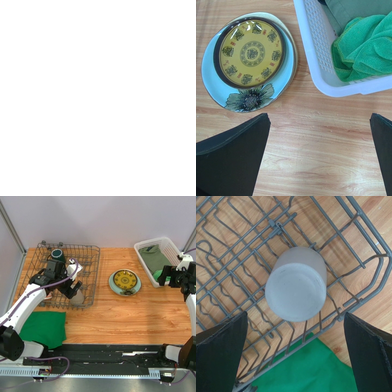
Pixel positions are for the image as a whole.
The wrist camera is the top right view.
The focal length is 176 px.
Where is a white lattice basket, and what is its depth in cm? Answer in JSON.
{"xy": [312, 61], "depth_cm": 25.2}
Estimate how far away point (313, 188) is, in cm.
33.7
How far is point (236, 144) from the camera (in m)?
0.092
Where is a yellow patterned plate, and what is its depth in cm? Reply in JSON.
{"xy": [250, 52], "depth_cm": 36.0}
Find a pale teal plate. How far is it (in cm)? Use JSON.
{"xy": [211, 84], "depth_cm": 35.5}
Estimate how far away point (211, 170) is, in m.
0.071
